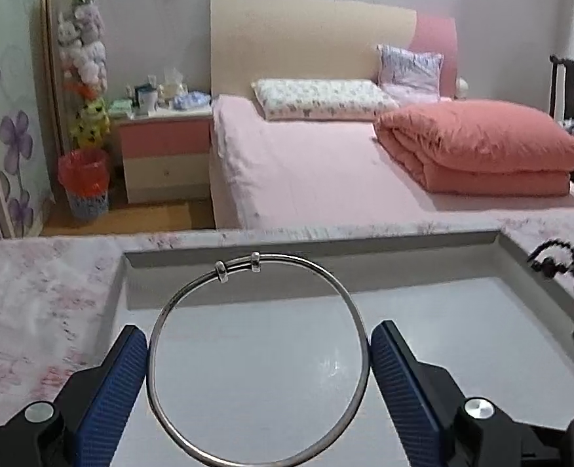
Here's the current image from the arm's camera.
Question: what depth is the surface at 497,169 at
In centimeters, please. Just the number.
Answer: 117

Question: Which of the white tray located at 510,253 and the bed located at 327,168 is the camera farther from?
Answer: bed

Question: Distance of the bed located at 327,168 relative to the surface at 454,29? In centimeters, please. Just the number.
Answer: 159

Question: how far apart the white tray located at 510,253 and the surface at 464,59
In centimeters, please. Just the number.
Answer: 249

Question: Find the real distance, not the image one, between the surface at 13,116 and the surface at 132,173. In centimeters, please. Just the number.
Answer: 66

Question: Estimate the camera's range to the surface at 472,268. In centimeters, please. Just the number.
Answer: 33

